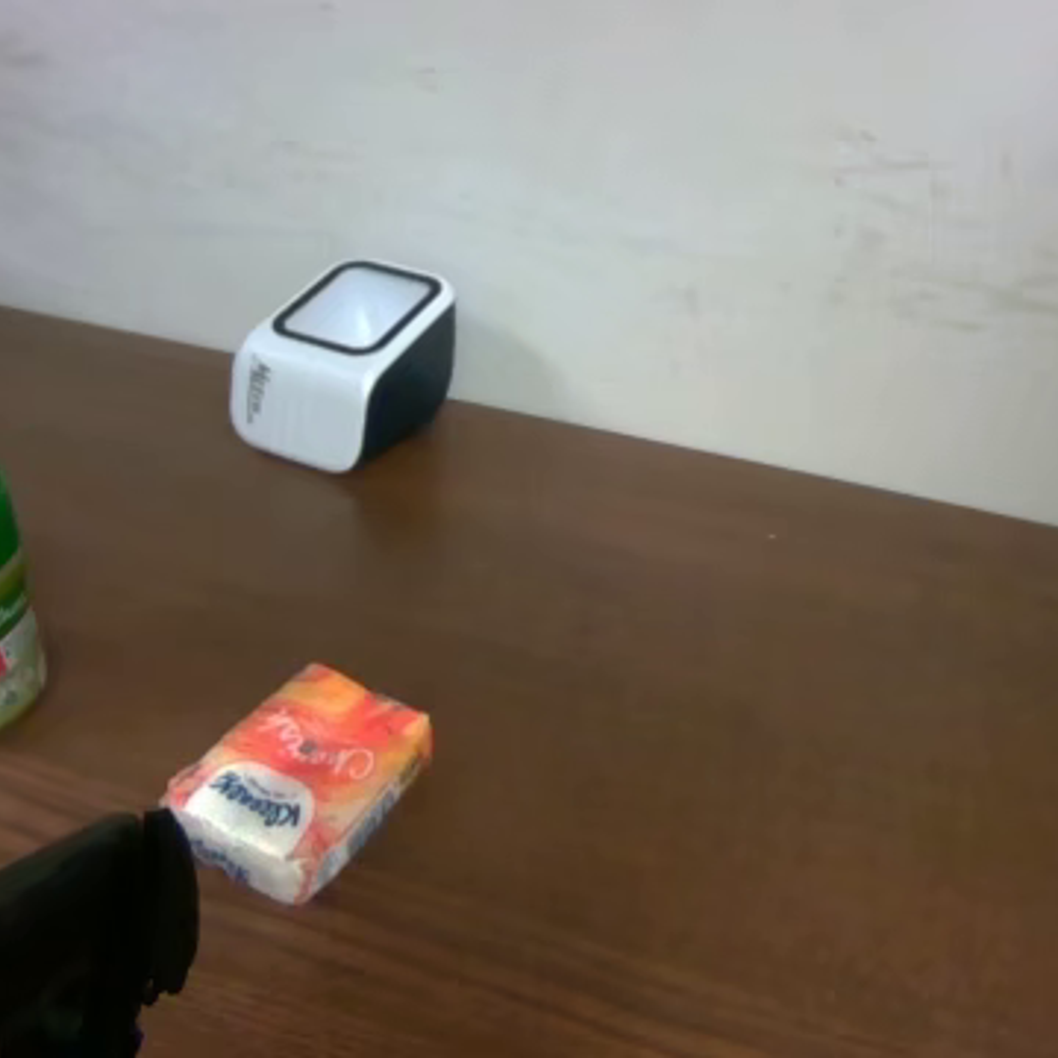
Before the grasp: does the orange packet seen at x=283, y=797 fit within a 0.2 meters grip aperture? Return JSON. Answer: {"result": true}
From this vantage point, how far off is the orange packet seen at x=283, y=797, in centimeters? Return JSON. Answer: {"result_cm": 29.2}
